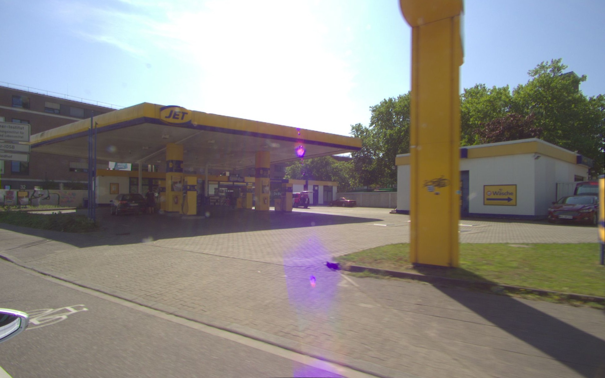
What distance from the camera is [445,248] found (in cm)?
568

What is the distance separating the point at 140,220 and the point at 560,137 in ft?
133

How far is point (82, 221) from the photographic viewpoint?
1287cm

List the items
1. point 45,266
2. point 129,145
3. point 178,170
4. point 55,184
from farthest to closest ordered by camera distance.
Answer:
point 55,184
point 129,145
point 178,170
point 45,266

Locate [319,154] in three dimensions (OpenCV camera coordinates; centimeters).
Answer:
(141, -334, 2645)

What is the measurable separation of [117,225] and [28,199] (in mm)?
22259

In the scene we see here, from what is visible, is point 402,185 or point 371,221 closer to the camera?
point 371,221

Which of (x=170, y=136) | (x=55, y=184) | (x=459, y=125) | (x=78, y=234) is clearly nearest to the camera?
(x=459, y=125)

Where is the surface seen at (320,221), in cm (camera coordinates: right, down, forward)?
(104, 146, 1780)

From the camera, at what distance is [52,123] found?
168ft

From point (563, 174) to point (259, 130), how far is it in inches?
794

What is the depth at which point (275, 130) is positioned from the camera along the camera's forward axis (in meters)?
18.4

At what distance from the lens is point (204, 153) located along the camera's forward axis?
25940mm

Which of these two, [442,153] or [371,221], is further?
[371,221]

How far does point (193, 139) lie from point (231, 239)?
10.0 meters

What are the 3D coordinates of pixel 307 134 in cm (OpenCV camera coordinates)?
(31, -373, 1990)

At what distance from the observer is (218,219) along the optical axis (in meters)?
17.8

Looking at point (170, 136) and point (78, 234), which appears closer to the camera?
point (78, 234)

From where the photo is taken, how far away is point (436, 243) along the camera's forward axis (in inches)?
227

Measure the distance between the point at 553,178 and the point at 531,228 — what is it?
785cm

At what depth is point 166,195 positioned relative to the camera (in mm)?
21061

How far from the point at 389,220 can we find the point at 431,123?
13.6 m

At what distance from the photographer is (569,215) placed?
15073 mm
